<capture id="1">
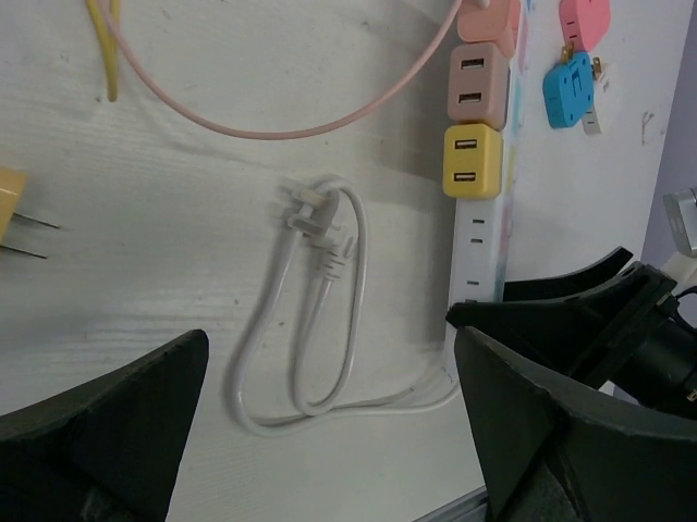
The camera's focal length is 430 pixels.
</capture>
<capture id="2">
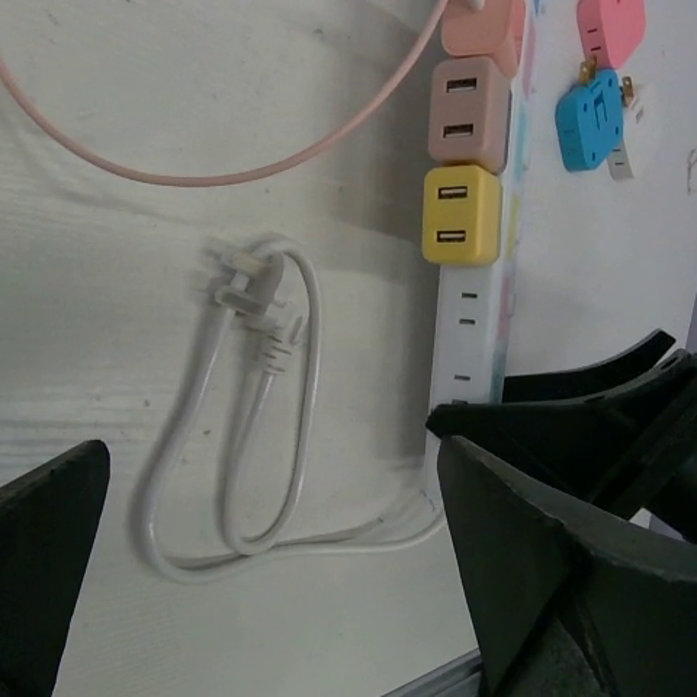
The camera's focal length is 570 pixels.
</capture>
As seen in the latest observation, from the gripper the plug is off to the right.
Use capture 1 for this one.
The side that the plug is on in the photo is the right.
